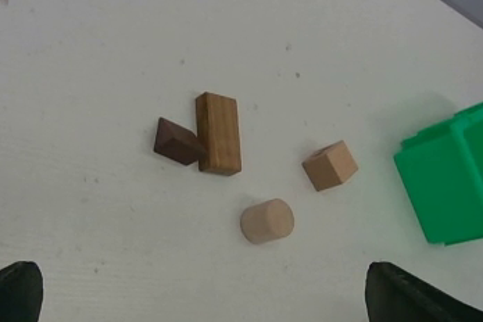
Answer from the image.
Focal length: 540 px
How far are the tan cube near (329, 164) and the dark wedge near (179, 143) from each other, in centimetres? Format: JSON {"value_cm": 14.2}
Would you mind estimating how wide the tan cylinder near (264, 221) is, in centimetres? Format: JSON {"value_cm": 4.1}
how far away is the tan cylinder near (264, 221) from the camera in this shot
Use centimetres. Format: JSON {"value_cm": 39.6}
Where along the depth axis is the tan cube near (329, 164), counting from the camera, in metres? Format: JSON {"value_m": 0.453}
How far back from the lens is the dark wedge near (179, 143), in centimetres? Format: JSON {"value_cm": 37.4}
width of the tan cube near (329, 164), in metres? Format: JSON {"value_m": 0.040}
